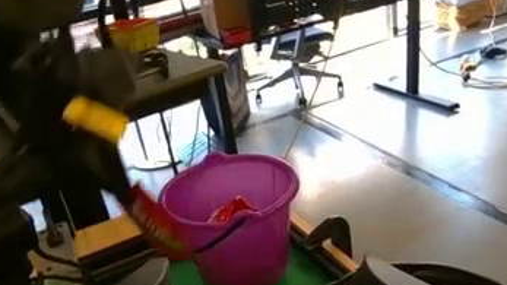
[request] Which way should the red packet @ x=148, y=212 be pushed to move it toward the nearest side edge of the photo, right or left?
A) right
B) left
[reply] B) left
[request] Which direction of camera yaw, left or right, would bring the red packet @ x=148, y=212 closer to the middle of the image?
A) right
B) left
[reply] B) left
